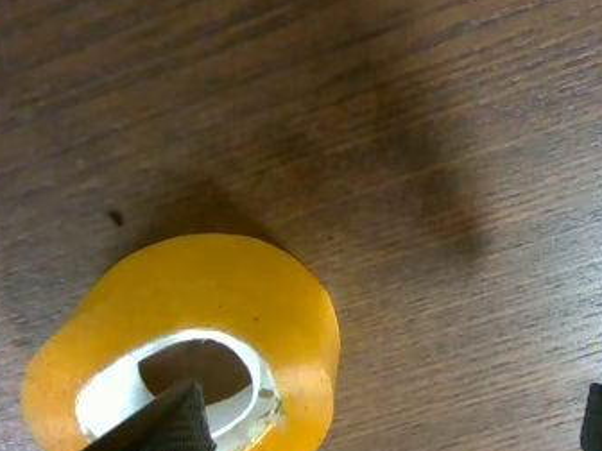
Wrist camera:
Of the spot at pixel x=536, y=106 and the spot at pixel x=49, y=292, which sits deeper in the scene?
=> the spot at pixel x=49, y=292
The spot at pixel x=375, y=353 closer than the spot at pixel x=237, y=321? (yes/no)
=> no
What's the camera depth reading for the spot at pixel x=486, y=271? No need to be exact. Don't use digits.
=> eleven centimetres
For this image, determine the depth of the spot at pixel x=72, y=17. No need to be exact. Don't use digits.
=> eleven centimetres
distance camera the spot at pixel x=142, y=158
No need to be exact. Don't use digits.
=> twelve centimetres
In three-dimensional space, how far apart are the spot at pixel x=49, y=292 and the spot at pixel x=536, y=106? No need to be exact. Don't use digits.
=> ten centimetres
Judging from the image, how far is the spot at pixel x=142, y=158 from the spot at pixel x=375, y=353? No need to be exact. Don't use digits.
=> six centimetres
